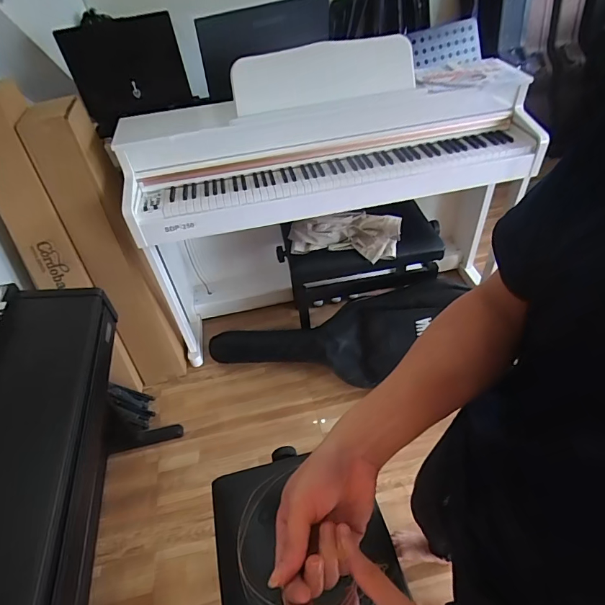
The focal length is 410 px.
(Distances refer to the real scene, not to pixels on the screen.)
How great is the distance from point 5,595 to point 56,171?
1.12 meters

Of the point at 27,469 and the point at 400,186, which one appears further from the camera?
the point at 400,186

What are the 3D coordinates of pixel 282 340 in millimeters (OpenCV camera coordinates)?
(-74, 140, 1505)

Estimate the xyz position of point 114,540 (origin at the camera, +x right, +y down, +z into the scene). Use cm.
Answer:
(-59.7, 75.8, 129.0)

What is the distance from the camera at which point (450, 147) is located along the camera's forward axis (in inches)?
53.11

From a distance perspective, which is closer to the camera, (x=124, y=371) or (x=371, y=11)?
(x=124, y=371)

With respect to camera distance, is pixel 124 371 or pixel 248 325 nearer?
pixel 124 371

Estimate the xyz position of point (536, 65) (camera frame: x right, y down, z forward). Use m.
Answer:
(1.307, -1.327, 2.266)

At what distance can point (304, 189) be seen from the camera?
1281 millimetres

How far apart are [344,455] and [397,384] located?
0.09 meters

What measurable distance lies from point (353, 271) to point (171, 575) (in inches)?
43.54

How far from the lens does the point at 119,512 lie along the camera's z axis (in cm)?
134.9

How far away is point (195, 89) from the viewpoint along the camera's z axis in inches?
80.17

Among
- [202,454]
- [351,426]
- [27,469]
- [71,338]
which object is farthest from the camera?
[202,454]

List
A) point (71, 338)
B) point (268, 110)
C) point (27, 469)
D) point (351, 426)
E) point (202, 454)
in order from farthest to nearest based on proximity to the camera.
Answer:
point (202, 454)
point (268, 110)
point (71, 338)
point (27, 469)
point (351, 426)

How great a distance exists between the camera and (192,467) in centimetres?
143.6

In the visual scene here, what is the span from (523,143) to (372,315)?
73.8 centimetres

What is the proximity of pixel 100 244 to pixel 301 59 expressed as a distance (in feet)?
2.93

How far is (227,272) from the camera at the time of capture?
1841 millimetres

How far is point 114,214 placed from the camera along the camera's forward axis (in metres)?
1.40

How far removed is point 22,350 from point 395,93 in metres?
1.24

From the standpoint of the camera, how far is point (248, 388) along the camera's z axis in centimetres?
163.3

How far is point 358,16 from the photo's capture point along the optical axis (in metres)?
2.25
